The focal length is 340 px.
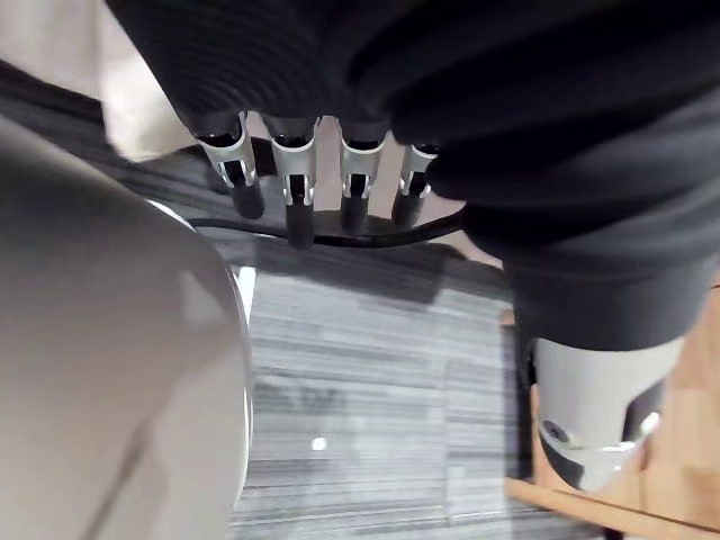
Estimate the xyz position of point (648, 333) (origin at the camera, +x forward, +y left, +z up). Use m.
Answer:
(0.065, -0.053, -0.010)

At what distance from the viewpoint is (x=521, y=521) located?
0.670 meters

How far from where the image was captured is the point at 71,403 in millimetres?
76

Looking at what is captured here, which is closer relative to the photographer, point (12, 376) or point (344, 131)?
point (12, 376)

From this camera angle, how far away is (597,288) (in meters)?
0.063

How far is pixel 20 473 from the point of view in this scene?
66 mm

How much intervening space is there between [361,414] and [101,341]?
0.547 meters

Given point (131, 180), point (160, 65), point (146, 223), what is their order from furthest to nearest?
point (131, 180), point (146, 223), point (160, 65)

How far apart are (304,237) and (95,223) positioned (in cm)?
9.3

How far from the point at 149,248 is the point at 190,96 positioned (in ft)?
0.142

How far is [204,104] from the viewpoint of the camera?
87 millimetres

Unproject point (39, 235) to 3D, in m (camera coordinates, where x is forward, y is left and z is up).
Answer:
(0.078, 0.076, 0.011)

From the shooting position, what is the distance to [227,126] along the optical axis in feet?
0.336

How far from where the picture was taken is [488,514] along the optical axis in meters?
0.643

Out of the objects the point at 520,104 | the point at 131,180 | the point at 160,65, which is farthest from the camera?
the point at 131,180

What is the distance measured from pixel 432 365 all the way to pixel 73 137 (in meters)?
0.697

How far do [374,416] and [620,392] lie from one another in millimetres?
560

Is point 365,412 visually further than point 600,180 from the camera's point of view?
Yes

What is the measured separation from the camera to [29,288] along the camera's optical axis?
0.074 metres

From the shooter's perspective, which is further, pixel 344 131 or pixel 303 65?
pixel 344 131

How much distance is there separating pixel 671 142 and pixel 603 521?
0.724 metres

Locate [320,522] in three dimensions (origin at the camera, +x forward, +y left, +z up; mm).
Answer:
(516, 74, -365)

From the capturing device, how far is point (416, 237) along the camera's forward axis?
6.15 inches
